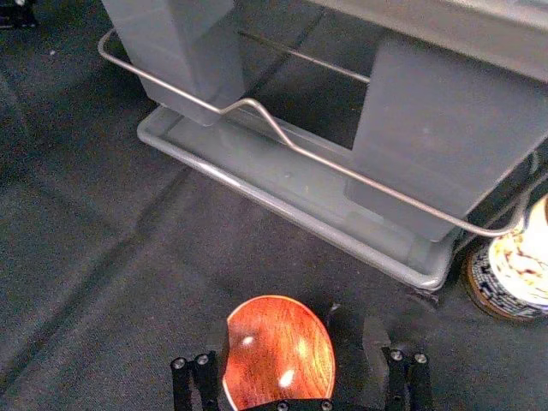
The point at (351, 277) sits 21.7 centimetres from the camera.
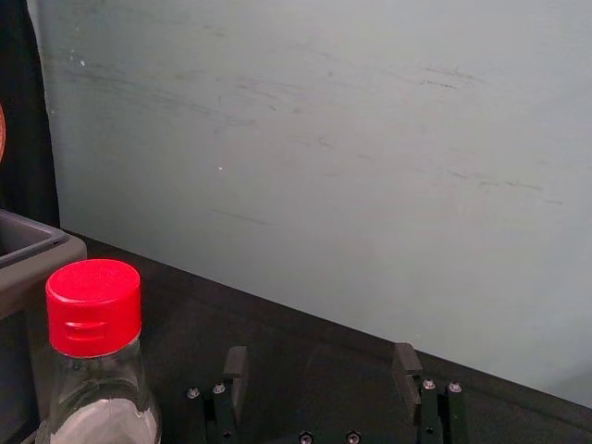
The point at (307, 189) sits 68.2 centimetres from the camera.
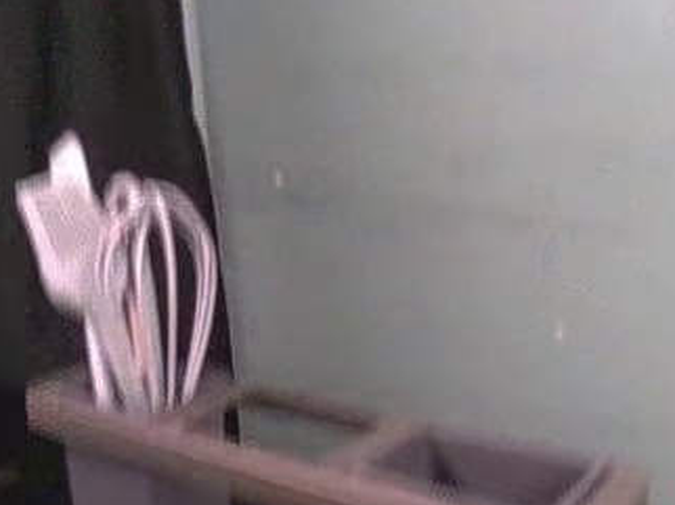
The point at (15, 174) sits 87.0 centimetres from the camera.
